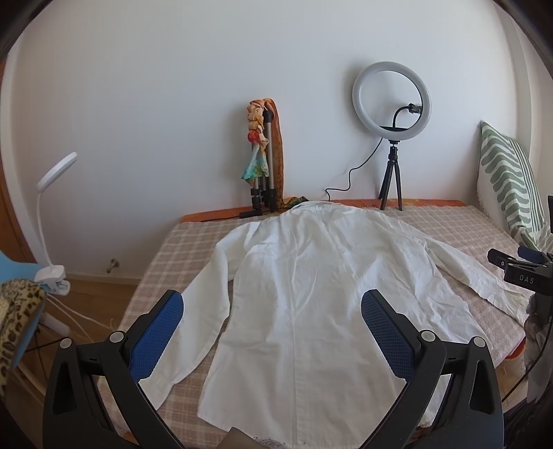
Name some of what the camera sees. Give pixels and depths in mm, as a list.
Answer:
- white shirt (304,276): 380 mm

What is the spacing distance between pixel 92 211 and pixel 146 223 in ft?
0.989

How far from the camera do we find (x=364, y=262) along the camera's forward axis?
39.3 cm

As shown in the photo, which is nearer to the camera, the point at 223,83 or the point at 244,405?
the point at 244,405

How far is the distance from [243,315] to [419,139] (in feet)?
2.568

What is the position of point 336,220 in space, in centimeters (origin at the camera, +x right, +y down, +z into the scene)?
(16.6, -2.2, 53.6)

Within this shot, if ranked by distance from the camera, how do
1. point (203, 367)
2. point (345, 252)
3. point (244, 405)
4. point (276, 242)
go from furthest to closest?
point (276, 242), point (345, 252), point (203, 367), point (244, 405)

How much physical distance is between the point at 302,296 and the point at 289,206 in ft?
1.169

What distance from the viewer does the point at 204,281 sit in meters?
0.368

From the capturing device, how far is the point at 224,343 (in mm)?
269

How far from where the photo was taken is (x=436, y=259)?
0.363 m

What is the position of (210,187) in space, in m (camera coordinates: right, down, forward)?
(-0.202, -0.134, 0.657)

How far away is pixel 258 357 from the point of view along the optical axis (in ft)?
0.827

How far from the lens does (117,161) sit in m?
0.581

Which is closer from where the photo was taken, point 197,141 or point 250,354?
point 250,354

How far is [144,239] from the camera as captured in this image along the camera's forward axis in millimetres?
749

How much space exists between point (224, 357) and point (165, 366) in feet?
0.314

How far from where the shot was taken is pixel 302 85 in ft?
1.663
